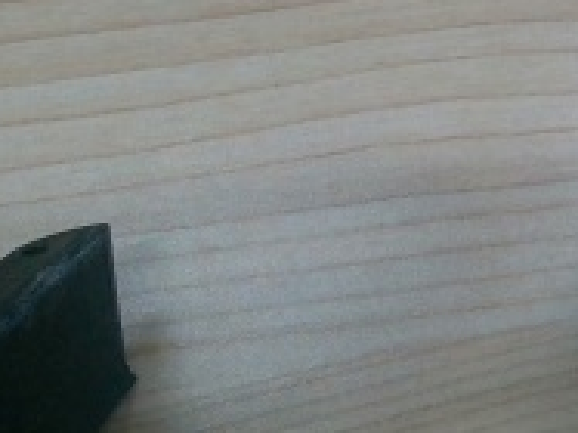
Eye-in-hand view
**am i right that the point at (508, 174) is further from camera than the point at (72, 388)**
Yep.

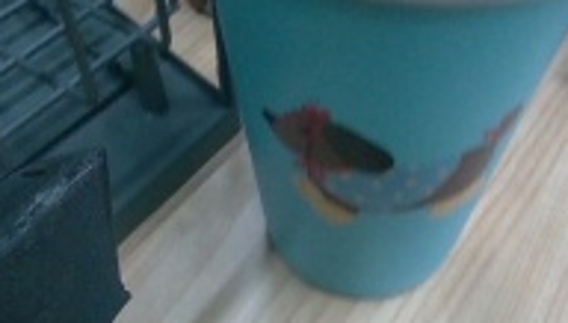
**am i right that the point at (457, 223) is further from camera than the point at (196, 51)**
Nope.

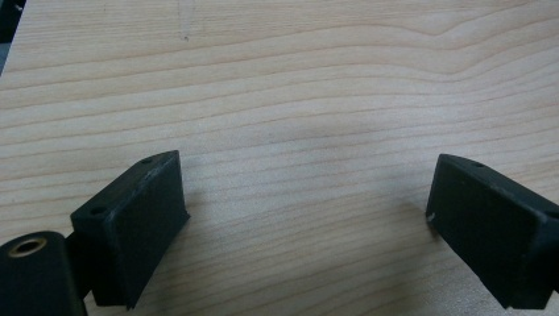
**am i right that the point at (499, 231) is further from camera than the point at (315, 37)**
Nope.

